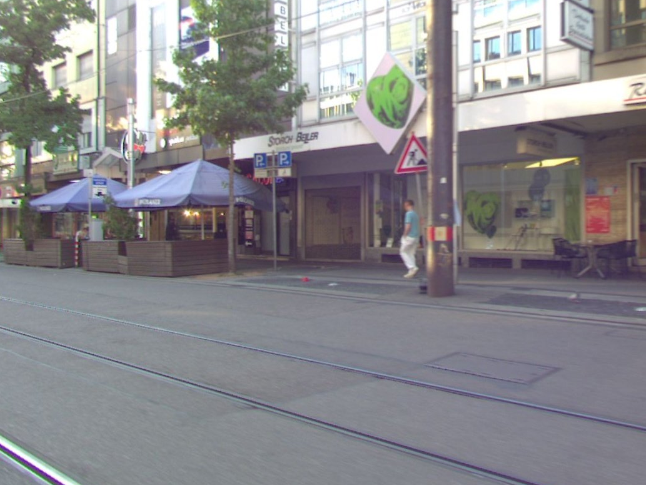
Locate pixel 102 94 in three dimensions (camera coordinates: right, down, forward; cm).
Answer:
(-1101, -734, 3351)

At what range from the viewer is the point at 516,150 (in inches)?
612

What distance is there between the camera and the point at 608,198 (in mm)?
13522

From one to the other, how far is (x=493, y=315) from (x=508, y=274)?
17.7 ft

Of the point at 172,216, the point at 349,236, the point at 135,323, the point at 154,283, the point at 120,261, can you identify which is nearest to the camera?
the point at 135,323

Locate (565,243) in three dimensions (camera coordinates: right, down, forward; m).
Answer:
(5.47, 0.04, 13.49)

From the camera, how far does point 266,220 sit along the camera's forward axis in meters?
24.2

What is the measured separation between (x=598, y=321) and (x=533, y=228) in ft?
26.0

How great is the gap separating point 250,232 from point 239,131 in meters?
7.60

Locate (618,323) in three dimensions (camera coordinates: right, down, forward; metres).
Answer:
(4.04, 1.08, 8.11)

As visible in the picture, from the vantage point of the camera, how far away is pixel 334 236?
2315cm

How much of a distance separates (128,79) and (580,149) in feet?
76.9

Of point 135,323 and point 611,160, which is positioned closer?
point 135,323

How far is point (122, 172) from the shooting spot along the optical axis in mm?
26165

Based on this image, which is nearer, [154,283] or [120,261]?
[154,283]

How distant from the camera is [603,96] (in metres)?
10.9

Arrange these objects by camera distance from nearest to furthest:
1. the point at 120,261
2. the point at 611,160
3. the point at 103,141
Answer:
the point at 611,160
the point at 120,261
the point at 103,141

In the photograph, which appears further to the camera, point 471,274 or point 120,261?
point 120,261

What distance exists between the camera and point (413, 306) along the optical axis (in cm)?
1091

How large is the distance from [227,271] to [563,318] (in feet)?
39.5

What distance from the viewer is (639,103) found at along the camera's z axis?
10.4 meters

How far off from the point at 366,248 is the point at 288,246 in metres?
4.47

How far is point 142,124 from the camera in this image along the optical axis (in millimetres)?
30074
